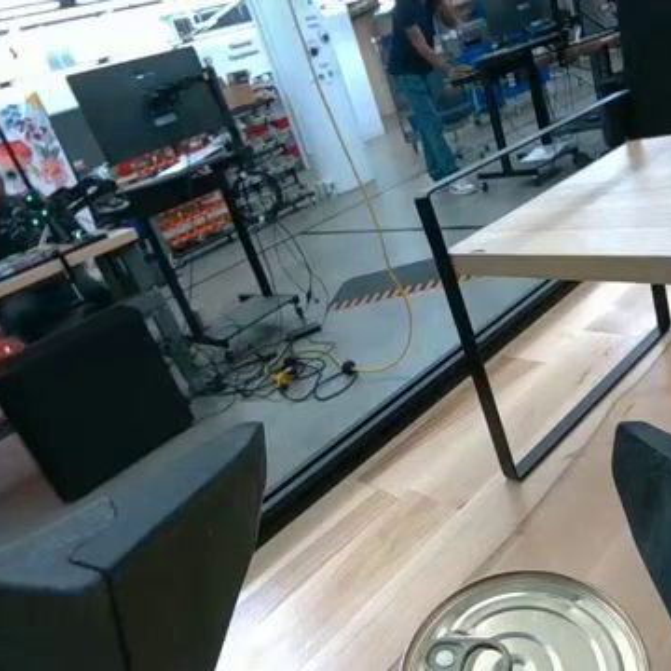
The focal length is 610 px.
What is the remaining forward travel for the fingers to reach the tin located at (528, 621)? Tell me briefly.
76 mm.
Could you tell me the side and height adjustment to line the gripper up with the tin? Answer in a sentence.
Move the gripper 42 mm to the right and 117 mm down.
